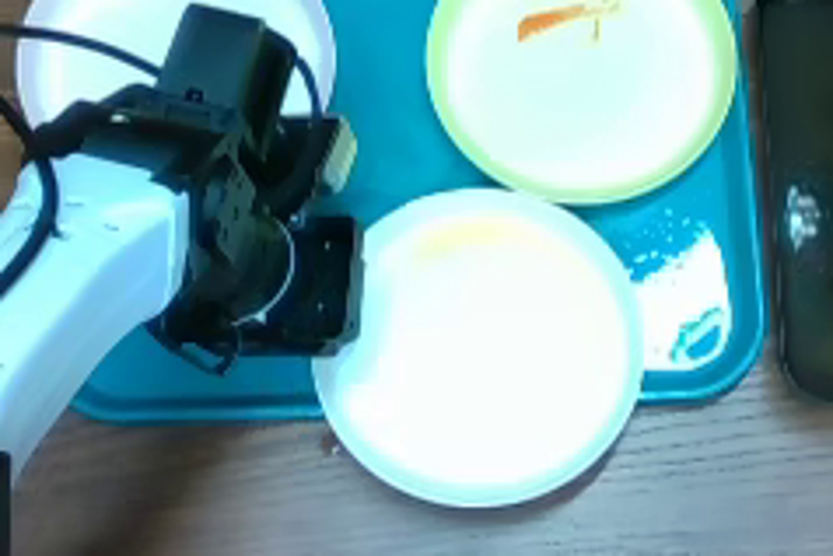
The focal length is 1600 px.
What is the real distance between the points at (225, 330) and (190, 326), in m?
0.020
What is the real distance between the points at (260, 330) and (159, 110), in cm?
13.9
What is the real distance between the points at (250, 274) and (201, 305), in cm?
3.1
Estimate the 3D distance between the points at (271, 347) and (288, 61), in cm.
14.7
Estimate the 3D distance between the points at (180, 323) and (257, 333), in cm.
4.5
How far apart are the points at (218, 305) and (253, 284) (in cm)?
1.9
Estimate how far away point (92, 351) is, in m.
0.568
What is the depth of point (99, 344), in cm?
57.4
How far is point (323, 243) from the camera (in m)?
0.798
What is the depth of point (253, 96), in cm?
73.2
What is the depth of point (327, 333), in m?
0.778
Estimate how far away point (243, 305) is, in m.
0.757
